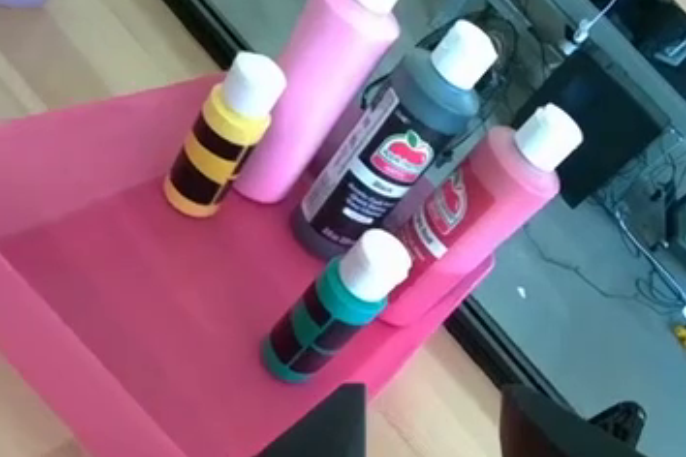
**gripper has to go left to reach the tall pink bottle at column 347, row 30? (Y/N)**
Y.

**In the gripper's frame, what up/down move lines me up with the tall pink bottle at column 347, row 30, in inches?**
3 in up.

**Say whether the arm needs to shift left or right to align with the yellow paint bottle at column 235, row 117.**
Left.

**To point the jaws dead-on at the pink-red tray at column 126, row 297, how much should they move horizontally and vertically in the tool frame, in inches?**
5 in left / 2 in down.

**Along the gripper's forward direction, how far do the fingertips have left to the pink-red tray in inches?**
8 in.

